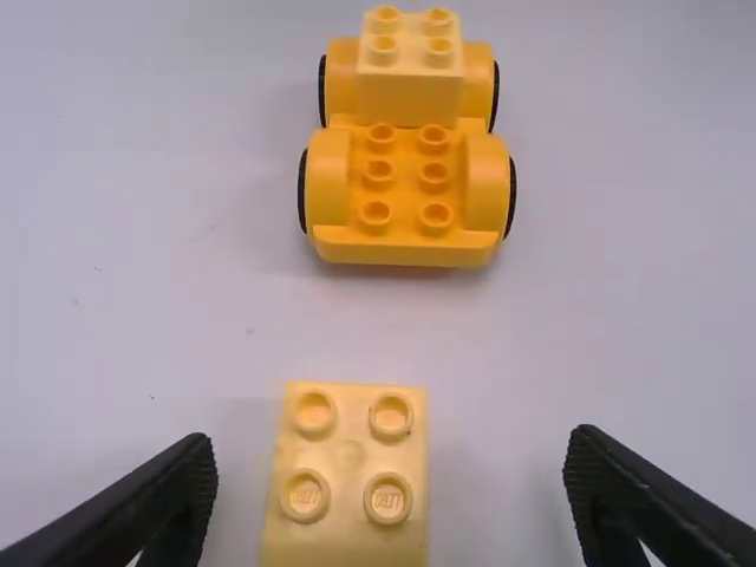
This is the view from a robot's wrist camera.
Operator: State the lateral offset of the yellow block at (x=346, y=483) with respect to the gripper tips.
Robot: Roughly 0.9 centimetres to the left for the yellow block at (x=346, y=483).
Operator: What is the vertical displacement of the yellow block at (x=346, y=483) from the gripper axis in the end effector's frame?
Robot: 0.2 centimetres down.
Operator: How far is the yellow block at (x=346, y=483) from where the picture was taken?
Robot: The camera is 9.1 centimetres from the yellow block at (x=346, y=483).
